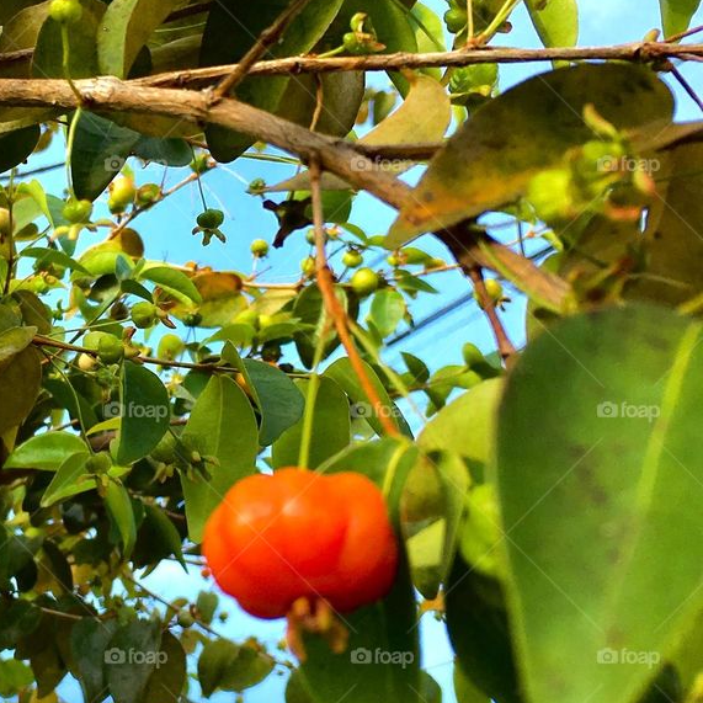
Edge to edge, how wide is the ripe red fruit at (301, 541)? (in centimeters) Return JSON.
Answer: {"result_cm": 2.4}
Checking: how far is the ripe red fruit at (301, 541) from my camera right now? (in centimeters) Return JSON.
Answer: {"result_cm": 21.0}
